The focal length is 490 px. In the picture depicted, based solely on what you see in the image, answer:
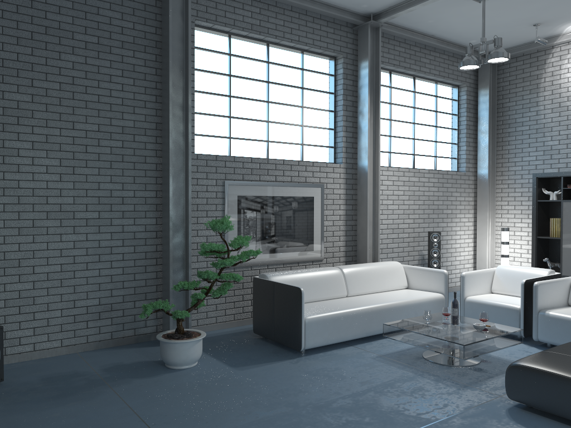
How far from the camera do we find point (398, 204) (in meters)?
7.45

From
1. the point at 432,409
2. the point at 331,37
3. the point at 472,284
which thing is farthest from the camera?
the point at 331,37

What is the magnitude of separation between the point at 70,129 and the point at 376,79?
4019 millimetres

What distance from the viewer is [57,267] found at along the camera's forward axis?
4699 mm

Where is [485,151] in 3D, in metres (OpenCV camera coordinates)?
(3.36, -1.05, 8.29)

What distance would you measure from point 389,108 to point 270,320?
4.08m

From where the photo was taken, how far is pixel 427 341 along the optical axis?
15.0ft

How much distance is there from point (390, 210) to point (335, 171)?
3.99 feet

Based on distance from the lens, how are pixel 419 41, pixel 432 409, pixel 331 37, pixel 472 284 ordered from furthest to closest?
pixel 419 41, pixel 331 37, pixel 472 284, pixel 432 409

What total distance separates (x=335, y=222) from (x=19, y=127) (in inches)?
154

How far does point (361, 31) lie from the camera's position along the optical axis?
6710 millimetres

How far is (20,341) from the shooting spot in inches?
178

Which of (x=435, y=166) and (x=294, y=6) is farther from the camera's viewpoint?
(x=435, y=166)

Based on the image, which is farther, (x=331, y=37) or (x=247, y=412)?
(x=331, y=37)

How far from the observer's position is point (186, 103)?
517cm

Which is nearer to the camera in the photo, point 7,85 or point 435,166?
point 7,85

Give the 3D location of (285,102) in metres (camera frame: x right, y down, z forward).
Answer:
(0.00, -1.46, 6.45)

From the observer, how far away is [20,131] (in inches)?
177

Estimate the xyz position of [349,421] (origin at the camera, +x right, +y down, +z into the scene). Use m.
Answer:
(0.43, 1.38, 3.29)

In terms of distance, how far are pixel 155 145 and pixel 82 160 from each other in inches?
29.8

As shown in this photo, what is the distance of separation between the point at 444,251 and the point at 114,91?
5638 mm

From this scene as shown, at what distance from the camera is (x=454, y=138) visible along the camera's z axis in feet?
28.0

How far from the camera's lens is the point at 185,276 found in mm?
5224
